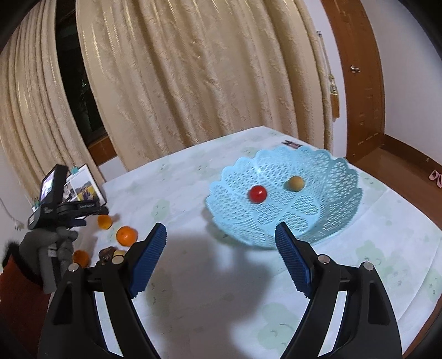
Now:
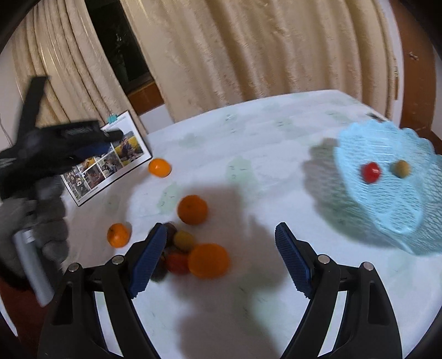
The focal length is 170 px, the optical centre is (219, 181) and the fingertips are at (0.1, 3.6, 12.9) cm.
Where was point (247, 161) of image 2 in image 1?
[167, 201]
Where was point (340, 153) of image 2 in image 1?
[221, 185]
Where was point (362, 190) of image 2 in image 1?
[247, 209]
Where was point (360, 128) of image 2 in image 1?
[250, 160]
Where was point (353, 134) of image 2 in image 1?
[241, 166]
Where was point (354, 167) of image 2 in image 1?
[242, 193]
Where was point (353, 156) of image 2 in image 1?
[243, 184]
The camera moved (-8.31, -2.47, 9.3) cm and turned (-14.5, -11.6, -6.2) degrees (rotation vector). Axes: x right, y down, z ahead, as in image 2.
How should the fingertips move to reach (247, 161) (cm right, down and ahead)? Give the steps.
Match in image 1: (167, 201)
Lens distortion: small
Without the rotation = (167, 201) rotated by (14.5, 11.6, 6.2) degrees = (203, 154)
Parallax in x = 203 - 247 = -44 px
Pixels from centre = 203 - 219 = -16 px
Depth = (focal length * move right - pixels from centre * move ahead) / parallax = (170 * (-8.31) - (-16) * 9.3) / (-44) = (-1412.7 - (-148.8)) / (-44) = -1263.9 / (-44) = 28.7 cm
Right of the camera = (x - centre x) * depth / focal length = (247 - 219) * 28.7 / 170 = 4.7 cm
Down from the camera = (y - centre y) * depth / focal length = (161 - 181) * 28.7 / 170 = -3.4 cm
From the fingertips = (right, down, depth) - fingertips = (4.7, -3.4, 28.7) - (0.1, 3.6, 12.9) = (4.6, -7.0, 15.8) cm
If I closed now, would that point be between the fingertips? no
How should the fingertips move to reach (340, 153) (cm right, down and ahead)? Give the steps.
Match in image 1: (221, 185)
Lens distortion: too large to triangulate
Depth by eye ≈ 15.2 cm
Right of the camera ≈ 13.4 cm
Down from the camera ≈ -3.1 cm
From the fingertips = (right, down, depth) - fingertips = (13.4, -3.1, 15.2) - (0.1, 3.6, 12.9) = (13.3, -6.7, 2.3) cm
If I closed now, would that point be between the fingertips? no
